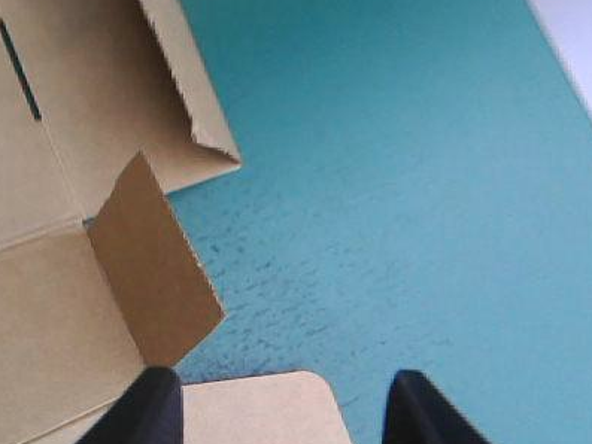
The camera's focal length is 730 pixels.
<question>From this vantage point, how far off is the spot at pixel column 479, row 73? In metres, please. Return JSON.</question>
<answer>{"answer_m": 0.543}</answer>
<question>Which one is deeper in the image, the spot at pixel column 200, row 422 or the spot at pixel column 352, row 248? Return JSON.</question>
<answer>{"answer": "spot at pixel column 352, row 248"}</answer>
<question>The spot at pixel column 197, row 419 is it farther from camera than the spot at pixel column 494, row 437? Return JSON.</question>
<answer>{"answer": false}</answer>
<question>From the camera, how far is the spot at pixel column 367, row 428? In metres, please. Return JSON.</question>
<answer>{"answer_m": 0.442}</answer>
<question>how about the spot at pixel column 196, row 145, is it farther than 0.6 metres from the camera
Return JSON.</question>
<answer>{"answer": false}</answer>
